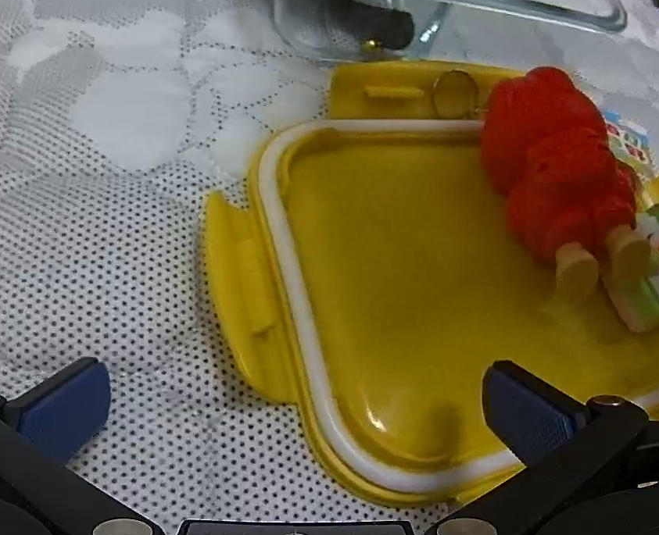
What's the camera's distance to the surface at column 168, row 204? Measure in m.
0.187
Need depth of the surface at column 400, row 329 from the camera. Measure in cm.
18.4
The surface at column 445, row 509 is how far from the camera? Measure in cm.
15.9
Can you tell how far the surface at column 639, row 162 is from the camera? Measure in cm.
25.0
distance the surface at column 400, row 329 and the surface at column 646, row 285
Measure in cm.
9.5
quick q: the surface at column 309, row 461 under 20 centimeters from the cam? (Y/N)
Y
